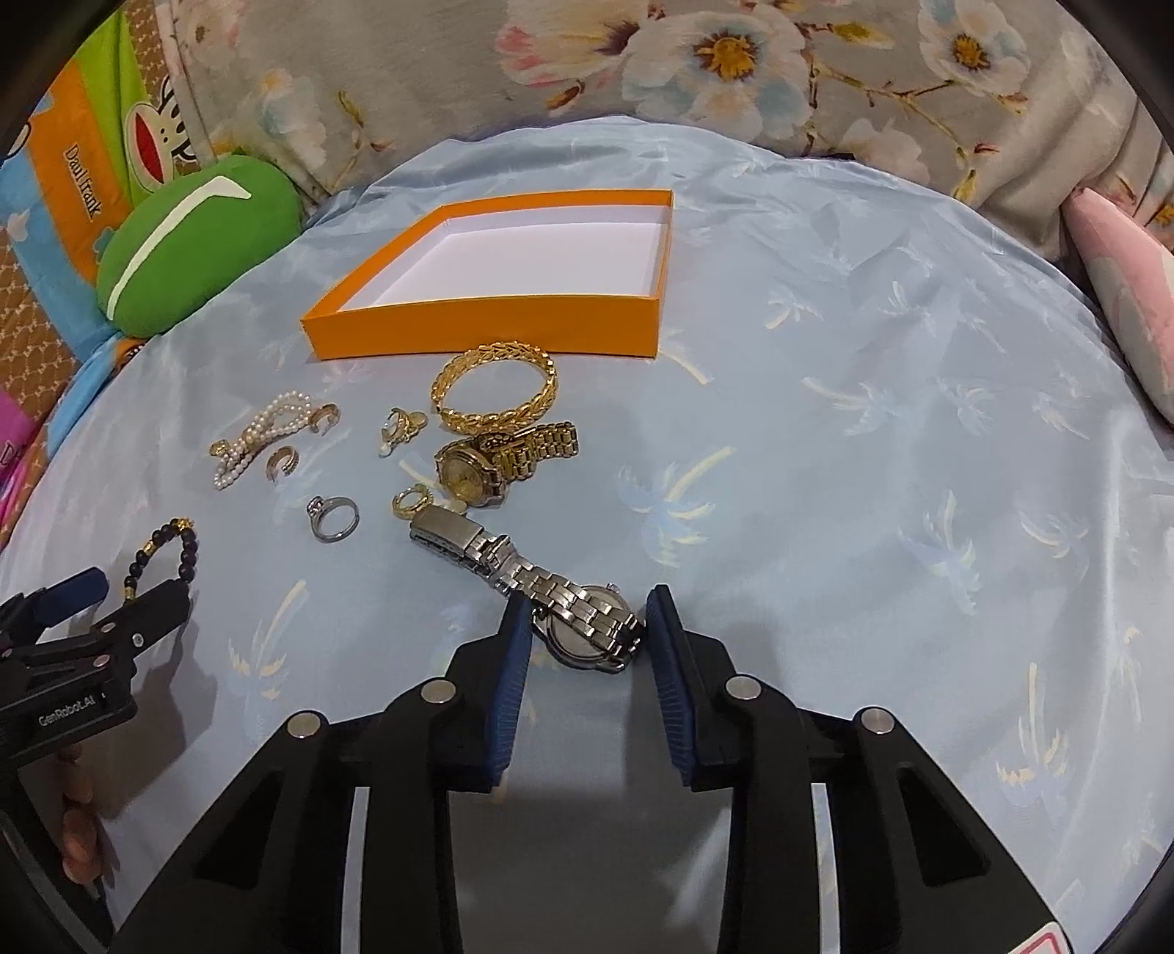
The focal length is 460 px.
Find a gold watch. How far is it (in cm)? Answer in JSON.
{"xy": [475, 468], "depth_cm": 14.7}
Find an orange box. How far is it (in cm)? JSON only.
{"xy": [564, 273], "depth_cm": 27.2}
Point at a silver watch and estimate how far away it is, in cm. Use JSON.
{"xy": [588, 627], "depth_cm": 11.5}
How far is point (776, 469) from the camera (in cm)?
15.6
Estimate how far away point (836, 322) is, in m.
0.220
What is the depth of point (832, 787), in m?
0.061
